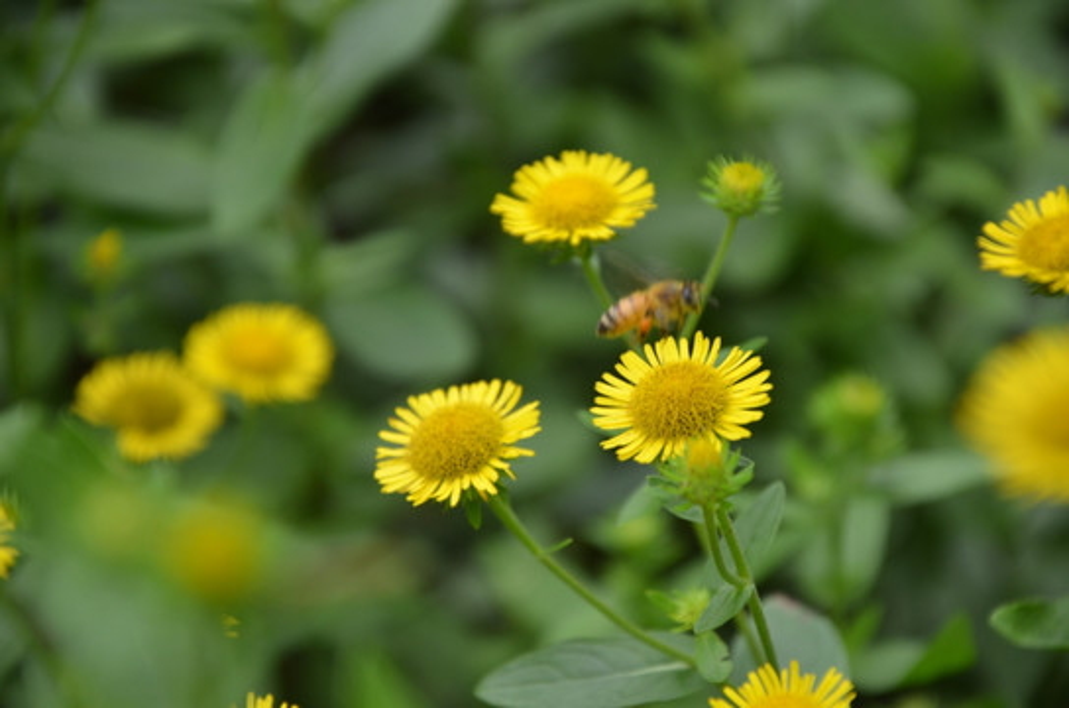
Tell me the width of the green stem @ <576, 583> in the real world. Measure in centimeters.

0.2 centimeters

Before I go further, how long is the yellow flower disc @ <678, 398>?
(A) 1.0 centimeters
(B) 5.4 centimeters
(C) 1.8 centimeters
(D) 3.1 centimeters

D

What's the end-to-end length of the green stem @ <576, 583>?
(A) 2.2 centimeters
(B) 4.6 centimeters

B

